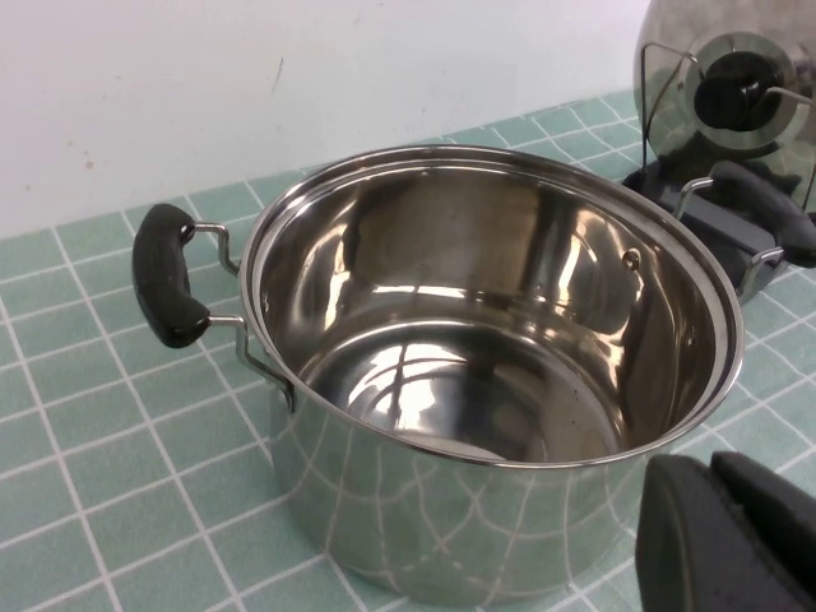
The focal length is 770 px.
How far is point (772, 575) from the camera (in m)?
0.079
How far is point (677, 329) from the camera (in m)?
0.380
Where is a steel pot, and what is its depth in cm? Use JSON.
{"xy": [488, 328], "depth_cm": 48.4}
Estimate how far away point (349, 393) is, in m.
0.450
